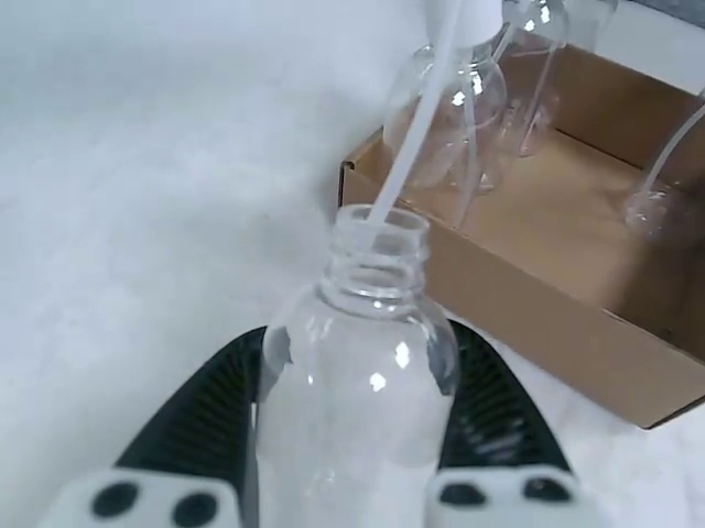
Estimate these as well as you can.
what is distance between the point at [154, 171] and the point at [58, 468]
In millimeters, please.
156mm
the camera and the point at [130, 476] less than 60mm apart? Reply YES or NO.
NO
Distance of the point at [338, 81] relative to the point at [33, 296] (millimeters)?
220mm
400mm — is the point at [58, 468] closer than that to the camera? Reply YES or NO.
YES
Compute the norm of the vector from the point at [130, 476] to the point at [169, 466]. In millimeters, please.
6mm
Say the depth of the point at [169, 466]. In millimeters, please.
80mm
